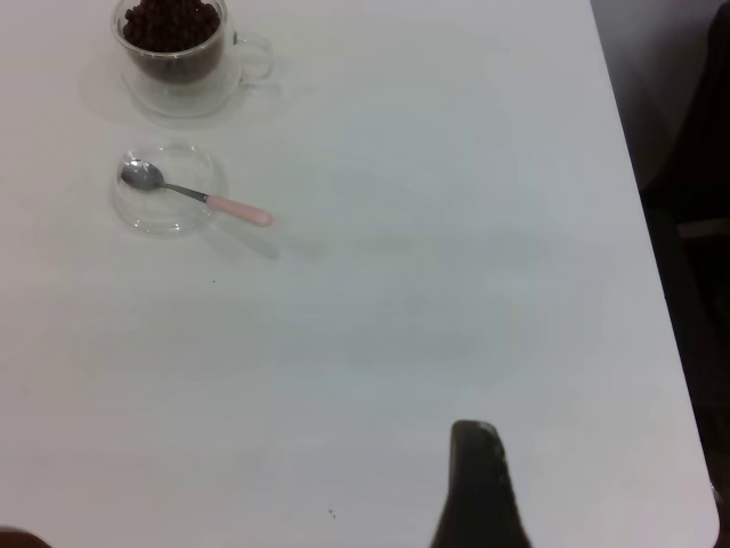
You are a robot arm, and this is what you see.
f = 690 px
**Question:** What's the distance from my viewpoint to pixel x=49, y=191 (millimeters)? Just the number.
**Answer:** 535

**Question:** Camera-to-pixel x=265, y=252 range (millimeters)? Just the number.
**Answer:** 522

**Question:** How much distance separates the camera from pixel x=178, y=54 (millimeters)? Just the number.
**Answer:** 528

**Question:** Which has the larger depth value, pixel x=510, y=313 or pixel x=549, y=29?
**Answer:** pixel x=549, y=29

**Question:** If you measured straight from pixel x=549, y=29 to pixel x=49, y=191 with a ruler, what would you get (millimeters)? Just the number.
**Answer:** 457

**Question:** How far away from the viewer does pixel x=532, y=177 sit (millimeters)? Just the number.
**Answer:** 567

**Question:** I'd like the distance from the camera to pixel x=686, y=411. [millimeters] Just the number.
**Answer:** 481

